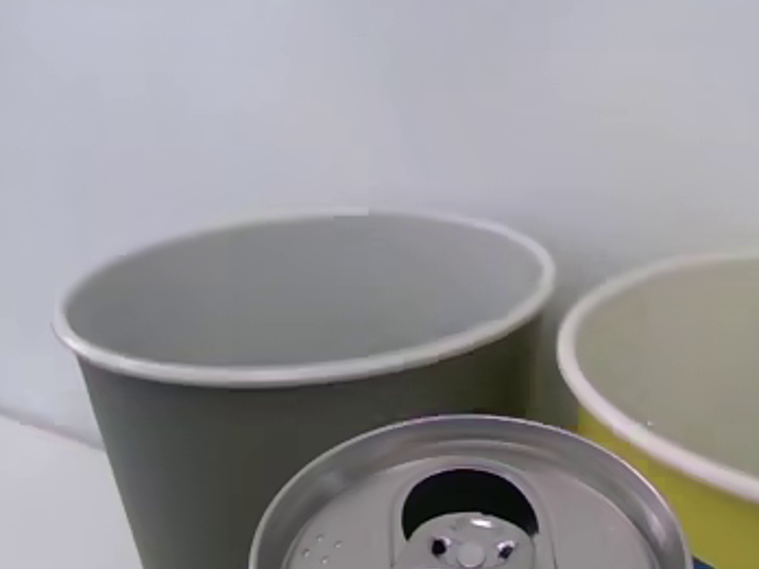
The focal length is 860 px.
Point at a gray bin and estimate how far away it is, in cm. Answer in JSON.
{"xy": [201, 384], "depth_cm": 27.3}
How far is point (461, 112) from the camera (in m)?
0.432
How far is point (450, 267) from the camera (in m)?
0.425
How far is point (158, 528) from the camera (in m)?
0.320
